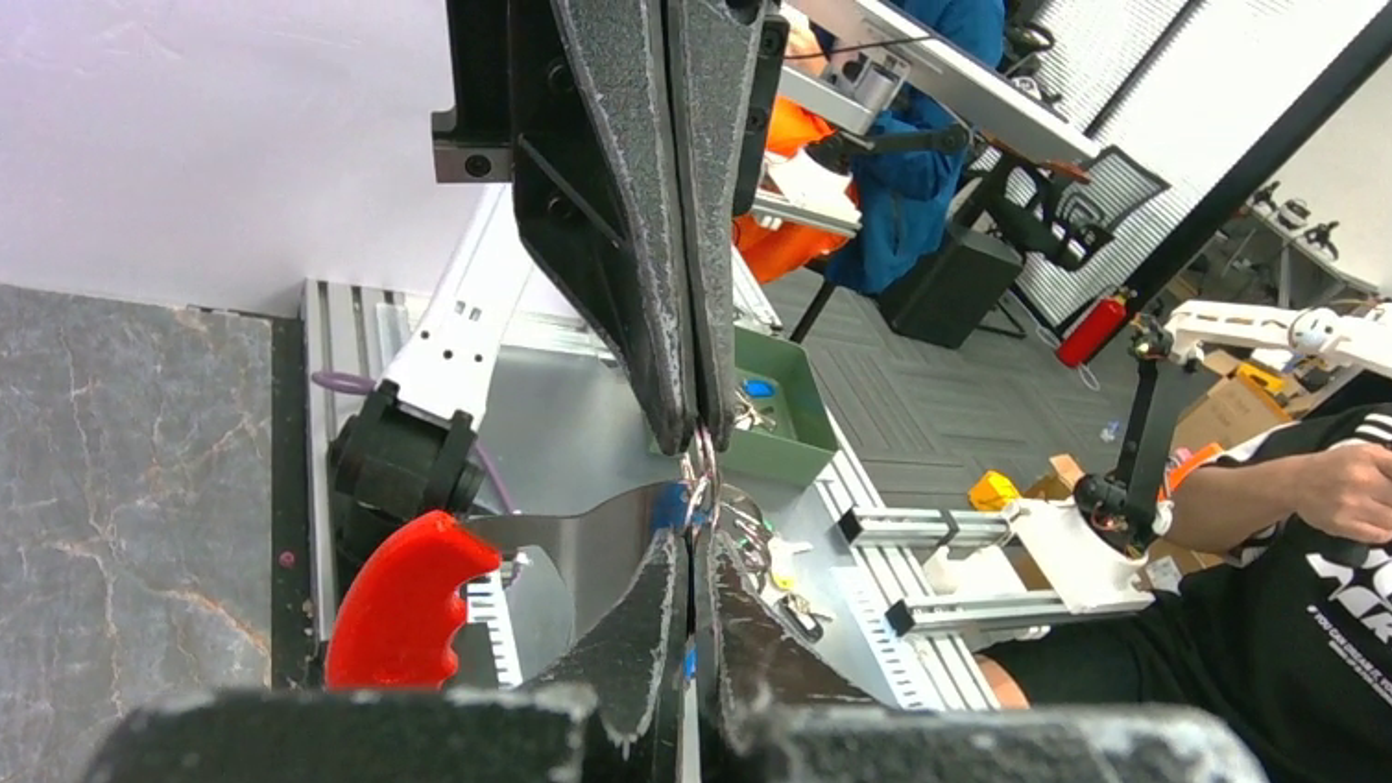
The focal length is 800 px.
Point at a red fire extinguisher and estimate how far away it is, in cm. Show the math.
Pixel: (1095, 327)
Opposite edges: (1062, 362), (1127, 297)
Span in the image = √((1127 − 1062)² + (362 − 297)²) = 92 px
Actual span ≈ 41.1 cm
Distance from the camera = focal length × actual span ÷ span in the image = 800 × 41.1 ÷ 92 = 357.4 cm
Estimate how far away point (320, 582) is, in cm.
54.1
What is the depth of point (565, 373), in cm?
82.1
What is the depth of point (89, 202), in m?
0.619
